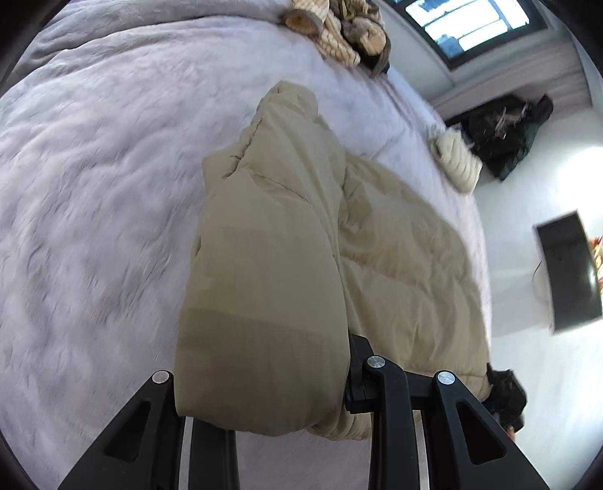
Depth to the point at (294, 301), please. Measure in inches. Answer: 3.0 in
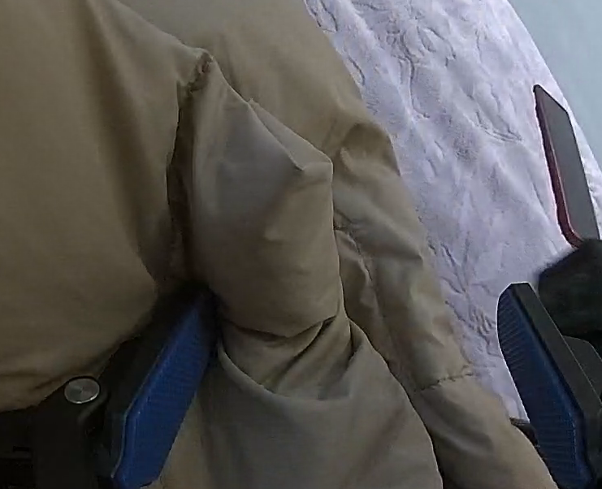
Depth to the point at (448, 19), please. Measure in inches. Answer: 13.7 in
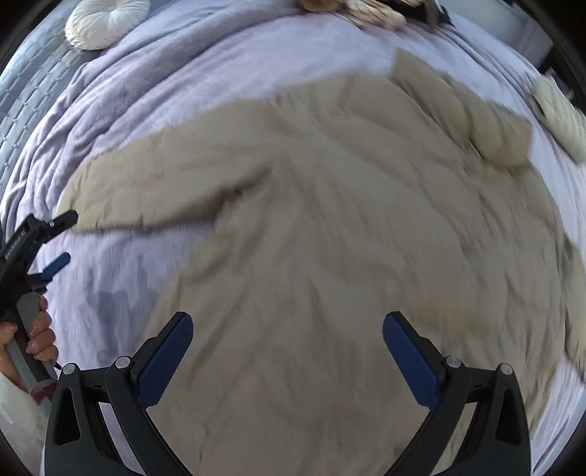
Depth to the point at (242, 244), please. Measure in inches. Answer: 7.6 in
